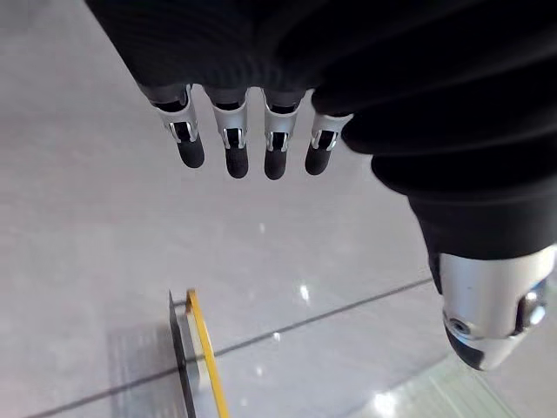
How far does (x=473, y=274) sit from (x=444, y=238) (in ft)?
0.056

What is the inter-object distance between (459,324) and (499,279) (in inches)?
1.13

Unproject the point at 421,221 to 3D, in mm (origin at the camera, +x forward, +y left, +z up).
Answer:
(77, -40, -2)

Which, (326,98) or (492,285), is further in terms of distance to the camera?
(492,285)

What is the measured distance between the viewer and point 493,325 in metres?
0.090

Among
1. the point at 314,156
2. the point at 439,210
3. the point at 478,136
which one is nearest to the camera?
the point at 478,136

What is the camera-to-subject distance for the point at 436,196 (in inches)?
2.00

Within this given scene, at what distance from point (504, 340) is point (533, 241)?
0.051 metres

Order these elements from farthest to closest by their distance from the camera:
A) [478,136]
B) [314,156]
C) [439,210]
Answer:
1. [314,156]
2. [439,210]
3. [478,136]

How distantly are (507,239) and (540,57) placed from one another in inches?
1.77

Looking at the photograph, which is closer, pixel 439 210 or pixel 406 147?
pixel 406 147

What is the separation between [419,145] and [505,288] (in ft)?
0.212

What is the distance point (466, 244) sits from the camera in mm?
77

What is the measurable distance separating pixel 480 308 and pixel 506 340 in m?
0.019

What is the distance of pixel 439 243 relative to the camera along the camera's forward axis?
0.271 ft

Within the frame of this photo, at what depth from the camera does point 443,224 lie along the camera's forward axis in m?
0.076

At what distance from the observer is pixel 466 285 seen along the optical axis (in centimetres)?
8.7

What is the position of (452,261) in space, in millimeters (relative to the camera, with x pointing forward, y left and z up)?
(87, -55, -15)

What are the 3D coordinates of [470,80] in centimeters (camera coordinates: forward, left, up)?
(4.0, -2.8, 2.0)

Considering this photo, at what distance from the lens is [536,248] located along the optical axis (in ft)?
0.222

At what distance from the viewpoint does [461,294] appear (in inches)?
3.56

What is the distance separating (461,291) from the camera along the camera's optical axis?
0.294 ft

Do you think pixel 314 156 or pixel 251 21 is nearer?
pixel 251 21
